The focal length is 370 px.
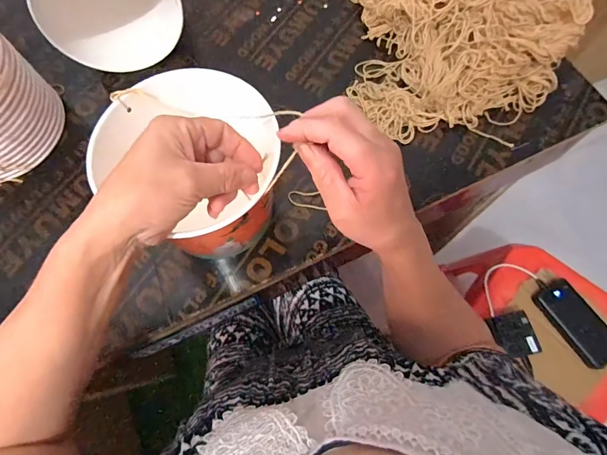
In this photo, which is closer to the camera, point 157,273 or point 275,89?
point 157,273

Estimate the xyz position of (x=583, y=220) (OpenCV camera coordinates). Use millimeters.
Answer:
(1096, -28, 1468)

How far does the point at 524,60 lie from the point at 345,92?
0.21 metres

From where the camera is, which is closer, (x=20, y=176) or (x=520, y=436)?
(x=520, y=436)

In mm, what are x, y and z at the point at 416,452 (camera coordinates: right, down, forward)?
(69, 137, 225)

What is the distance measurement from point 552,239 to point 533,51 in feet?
4.48

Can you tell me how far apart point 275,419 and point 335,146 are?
0.19 metres

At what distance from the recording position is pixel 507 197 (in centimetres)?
158.5

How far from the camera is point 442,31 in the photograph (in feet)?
1.59

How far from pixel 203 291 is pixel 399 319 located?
21.3 cm

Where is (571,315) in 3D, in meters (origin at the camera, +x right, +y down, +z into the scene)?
(0.503, 0.165, 0.701)

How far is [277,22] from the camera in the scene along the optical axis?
538 mm

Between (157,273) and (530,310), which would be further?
(530,310)

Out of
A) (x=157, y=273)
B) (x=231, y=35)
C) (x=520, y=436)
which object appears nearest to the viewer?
(x=520, y=436)

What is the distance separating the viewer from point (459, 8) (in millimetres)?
470

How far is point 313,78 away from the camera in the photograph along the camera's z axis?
506 millimetres

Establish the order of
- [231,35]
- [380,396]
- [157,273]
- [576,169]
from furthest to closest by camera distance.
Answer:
[576,169] > [231,35] > [157,273] > [380,396]

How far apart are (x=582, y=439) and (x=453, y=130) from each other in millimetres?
350

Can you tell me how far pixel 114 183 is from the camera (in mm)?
224

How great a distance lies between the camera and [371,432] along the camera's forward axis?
24.2cm

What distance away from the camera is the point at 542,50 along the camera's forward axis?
1.429 ft

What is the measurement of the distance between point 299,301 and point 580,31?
0.51m

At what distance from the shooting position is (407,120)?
469 millimetres
